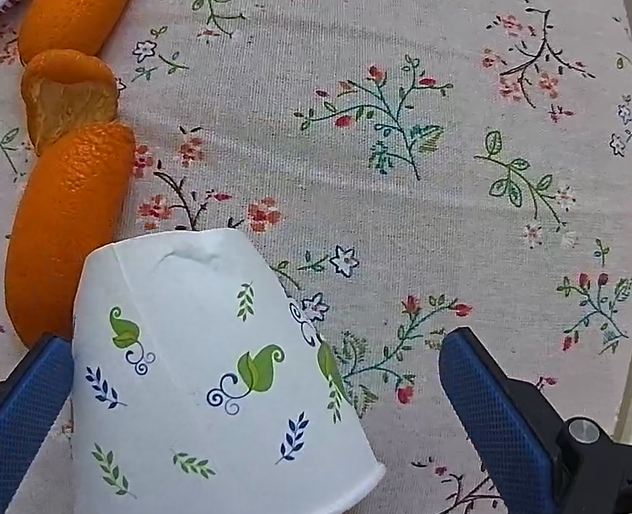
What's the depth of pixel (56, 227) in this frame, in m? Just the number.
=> 0.115
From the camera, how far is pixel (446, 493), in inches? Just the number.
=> 5.8
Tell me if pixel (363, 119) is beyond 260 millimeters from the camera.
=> No.
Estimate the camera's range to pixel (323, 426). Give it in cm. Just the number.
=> 10.4
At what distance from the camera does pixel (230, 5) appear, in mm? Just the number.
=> 152
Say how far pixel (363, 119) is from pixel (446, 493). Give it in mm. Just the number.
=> 138
